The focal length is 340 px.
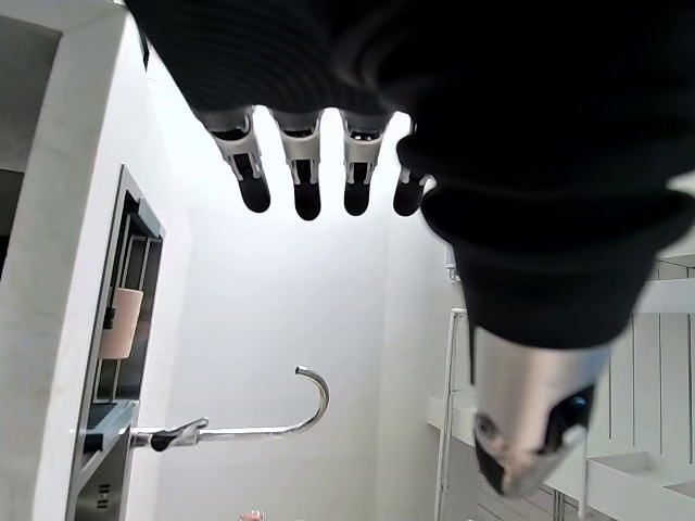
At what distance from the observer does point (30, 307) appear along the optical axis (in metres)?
0.336

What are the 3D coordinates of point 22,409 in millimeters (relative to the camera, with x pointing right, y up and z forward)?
(-320, -125, 327)

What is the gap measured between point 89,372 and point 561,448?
53.7 centimetres

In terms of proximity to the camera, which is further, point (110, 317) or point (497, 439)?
point (110, 317)

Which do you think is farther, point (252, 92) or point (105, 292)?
point (105, 292)

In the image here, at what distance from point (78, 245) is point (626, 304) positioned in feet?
1.495

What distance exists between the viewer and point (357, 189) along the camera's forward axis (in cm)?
16.4

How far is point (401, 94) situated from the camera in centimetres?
6.4

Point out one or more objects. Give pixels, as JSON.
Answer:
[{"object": "cup", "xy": [127, 323]}]

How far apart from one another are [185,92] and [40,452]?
1.406 feet

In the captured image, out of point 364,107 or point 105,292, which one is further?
point 105,292

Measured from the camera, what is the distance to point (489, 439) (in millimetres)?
86

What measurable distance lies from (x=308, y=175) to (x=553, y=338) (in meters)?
0.115

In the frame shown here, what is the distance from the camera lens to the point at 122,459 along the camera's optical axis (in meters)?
0.683

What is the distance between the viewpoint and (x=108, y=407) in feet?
1.971

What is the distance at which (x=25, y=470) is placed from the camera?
325 millimetres

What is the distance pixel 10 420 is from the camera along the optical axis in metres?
0.321

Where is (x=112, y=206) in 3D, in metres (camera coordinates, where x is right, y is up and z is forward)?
(-0.314, 0.098, 0.446)
